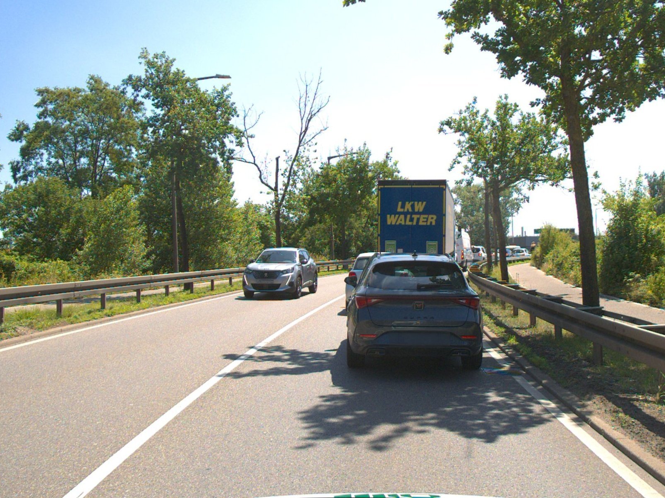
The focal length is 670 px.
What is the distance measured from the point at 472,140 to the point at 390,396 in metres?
14.9

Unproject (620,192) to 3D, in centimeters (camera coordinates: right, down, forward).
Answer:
(826, -154, 1903)

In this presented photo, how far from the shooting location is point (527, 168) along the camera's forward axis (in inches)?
792

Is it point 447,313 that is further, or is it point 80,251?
point 80,251

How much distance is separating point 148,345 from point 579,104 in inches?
319

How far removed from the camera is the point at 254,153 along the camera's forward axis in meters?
33.6

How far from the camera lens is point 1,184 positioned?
3115cm

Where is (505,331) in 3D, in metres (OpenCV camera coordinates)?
(3.01, 1.36, 11.59)

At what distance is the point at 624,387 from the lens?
6.61m

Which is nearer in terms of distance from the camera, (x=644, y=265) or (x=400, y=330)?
(x=400, y=330)

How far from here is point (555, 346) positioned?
939cm

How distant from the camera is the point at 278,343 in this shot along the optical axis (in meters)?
10.9

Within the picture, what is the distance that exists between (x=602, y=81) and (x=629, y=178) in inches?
391

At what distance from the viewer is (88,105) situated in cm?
4590

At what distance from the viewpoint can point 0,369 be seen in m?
8.42

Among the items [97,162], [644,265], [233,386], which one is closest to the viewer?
[233,386]

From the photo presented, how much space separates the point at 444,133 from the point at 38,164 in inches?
1438

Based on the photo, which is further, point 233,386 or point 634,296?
point 634,296

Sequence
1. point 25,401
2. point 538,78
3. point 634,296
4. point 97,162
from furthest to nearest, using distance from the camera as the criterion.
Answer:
point 97,162 → point 634,296 → point 538,78 → point 25,401

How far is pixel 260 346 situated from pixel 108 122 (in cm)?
4171

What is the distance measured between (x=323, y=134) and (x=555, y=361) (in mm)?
27478

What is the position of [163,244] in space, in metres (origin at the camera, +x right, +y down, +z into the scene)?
(-10.76, -0.29, 43.13)

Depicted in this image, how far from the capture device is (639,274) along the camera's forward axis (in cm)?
1724
